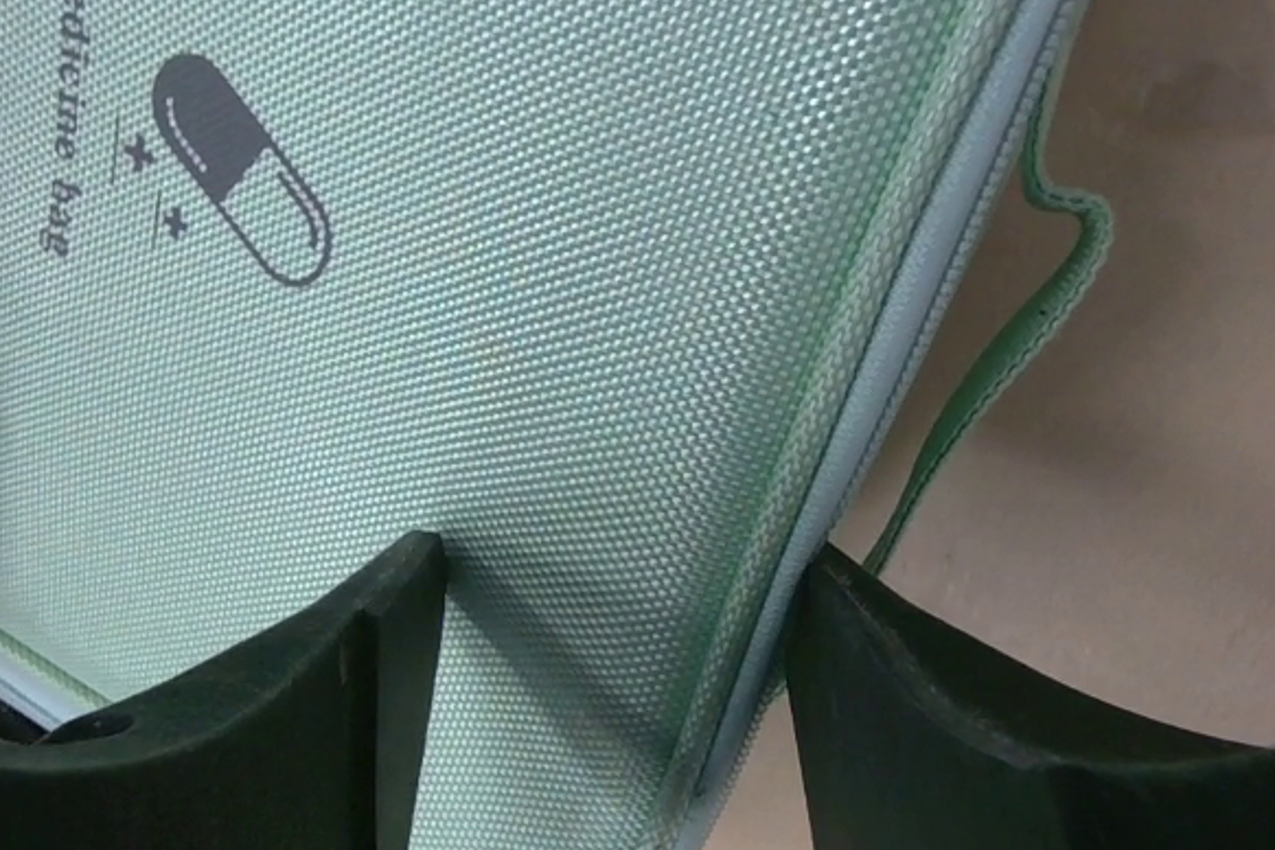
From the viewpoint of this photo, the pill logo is 145 mm away.
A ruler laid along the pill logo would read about 41 mm.
